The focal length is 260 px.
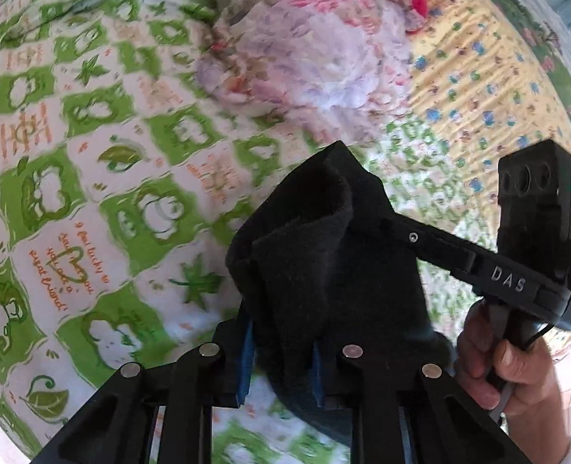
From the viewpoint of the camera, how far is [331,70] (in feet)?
0.859

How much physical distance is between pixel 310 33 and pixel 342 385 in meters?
0.307

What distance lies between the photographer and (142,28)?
0.160 meters

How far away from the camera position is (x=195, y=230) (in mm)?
136

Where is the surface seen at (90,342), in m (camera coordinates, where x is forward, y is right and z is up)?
(0.081, -0.083, -0.047)

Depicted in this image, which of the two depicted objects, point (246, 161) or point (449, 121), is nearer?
point (246, 161)

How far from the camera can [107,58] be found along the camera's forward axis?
128mm

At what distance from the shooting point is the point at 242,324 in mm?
93

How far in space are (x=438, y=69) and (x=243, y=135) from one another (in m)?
0.531

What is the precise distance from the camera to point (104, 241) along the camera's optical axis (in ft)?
0.332

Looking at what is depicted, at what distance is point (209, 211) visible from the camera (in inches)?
5.74

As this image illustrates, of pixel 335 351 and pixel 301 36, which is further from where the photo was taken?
pixel 301 36

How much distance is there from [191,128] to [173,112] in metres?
0.019

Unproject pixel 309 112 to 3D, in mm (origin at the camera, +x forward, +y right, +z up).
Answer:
(266, 27, 131)

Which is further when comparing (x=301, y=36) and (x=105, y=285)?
(x=301, y=36)

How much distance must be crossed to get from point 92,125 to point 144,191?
56 millimetres

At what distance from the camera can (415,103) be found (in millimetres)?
495

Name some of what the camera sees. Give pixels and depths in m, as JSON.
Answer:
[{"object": "yellow patterned blanket", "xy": [478, 95], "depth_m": 0.415}, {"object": "crumpled floral quilt", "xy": [308, 52], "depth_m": 0.230}, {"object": "green-and-white checked bedsheet", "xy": [72, 159], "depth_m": 0.100}]
